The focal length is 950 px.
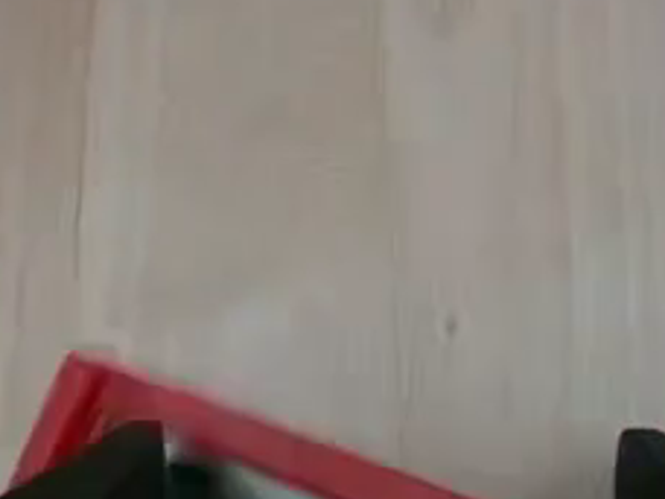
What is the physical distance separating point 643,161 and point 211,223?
2.35 inches

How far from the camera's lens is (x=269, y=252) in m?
0.13

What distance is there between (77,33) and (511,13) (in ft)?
0.23

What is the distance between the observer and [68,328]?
0.448 feet

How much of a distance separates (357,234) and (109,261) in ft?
0.12

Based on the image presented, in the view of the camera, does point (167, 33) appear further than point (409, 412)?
Yes

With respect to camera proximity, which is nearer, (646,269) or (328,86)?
(646,269)

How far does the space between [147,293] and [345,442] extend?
0.121 ft

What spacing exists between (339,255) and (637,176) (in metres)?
0.04

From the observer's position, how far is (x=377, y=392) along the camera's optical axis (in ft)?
0.40

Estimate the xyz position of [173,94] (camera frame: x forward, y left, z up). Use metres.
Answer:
(0.146, 0.025, 0.024)

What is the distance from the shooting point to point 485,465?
0.12 metres

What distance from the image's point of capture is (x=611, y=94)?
5.11 inches

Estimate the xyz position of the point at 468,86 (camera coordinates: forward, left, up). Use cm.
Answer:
(13.5, -1.9, 2.3)

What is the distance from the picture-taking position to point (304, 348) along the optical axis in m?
0.13

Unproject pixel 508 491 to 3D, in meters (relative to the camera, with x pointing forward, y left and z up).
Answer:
(0.114, -0.021, -0.030)

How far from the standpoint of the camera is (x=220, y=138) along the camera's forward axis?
14.2 cm

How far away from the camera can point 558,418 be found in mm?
116

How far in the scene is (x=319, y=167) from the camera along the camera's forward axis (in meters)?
0.14

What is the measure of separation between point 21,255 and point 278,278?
42 millimetres
